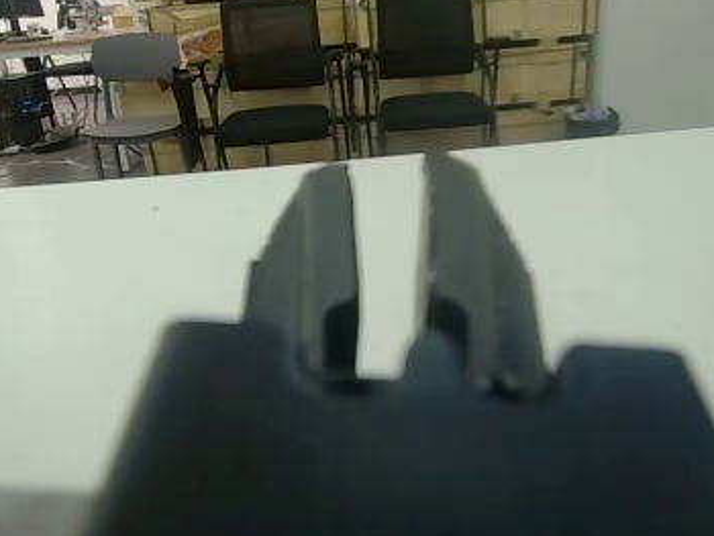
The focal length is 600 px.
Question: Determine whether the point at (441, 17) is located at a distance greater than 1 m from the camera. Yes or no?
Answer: Yes

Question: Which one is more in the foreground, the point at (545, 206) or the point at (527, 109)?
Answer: The point at (545, 206)

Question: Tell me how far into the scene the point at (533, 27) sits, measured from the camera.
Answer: ~2.59 m

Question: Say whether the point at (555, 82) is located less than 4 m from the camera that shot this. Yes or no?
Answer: Yes

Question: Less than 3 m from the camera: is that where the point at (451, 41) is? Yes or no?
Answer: Yes

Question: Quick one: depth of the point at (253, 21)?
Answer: ~2.29 m

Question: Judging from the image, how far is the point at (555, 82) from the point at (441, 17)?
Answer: ~0.70 m

